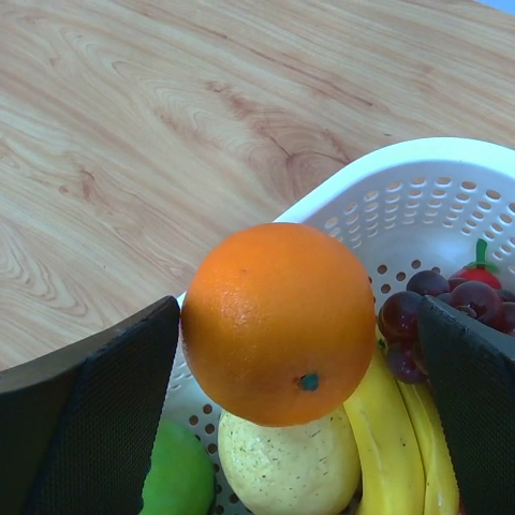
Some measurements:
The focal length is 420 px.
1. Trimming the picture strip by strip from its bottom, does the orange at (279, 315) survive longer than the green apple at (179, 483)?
yes
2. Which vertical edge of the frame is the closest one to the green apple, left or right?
left
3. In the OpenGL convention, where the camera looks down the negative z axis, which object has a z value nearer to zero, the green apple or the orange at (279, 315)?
the orange
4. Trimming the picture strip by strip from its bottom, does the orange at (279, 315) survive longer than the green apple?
yes
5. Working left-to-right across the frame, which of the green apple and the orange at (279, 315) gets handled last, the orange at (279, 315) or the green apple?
the orange
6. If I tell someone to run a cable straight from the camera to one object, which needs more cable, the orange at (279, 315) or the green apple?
the green apple
